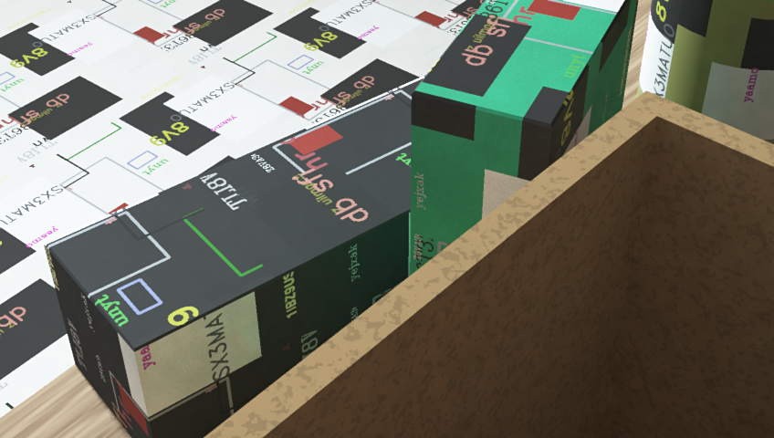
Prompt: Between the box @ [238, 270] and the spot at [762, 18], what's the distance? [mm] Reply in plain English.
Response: About 211 mm.

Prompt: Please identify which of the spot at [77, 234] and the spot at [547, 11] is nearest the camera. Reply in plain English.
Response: The nearer one is the spot at [547, 11].

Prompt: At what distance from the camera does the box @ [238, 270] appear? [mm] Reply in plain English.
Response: 420 mm.

